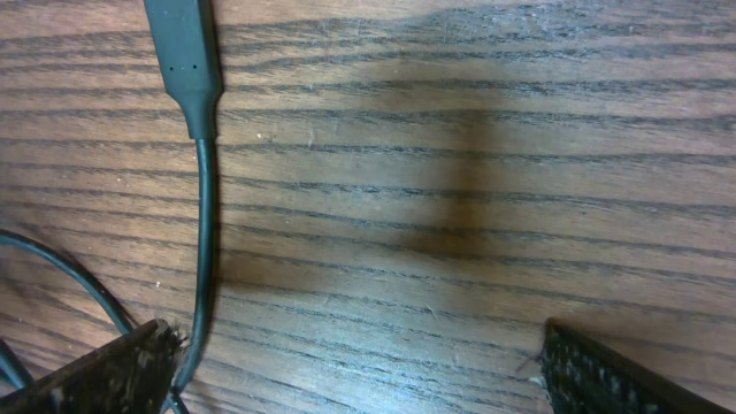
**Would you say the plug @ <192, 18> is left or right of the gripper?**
Left.

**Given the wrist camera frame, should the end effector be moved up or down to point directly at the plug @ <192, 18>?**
Up.

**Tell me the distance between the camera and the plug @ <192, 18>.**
9.1 cm.

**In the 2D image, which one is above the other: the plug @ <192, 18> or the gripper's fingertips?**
The plug @ <192, 18>.

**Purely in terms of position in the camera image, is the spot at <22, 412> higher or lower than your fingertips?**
Lower.

